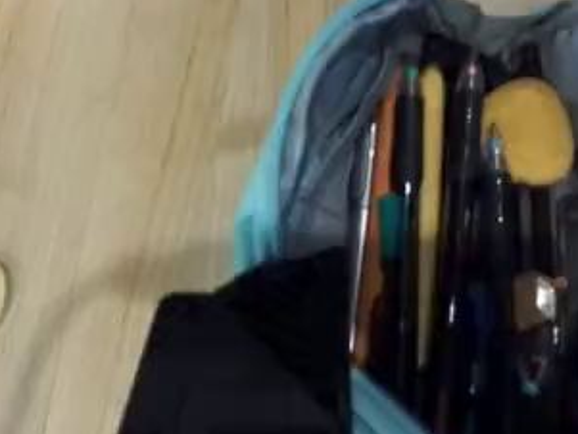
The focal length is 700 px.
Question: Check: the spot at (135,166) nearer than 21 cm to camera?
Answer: nope

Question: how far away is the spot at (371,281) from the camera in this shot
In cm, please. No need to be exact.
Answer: about 24 cm

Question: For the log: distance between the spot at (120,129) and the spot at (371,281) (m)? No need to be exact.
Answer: about 0.13 m

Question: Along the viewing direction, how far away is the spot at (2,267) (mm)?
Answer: about 287 mm

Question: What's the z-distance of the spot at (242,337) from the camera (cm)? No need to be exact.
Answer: about 13 cm

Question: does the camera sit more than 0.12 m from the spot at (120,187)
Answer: yep

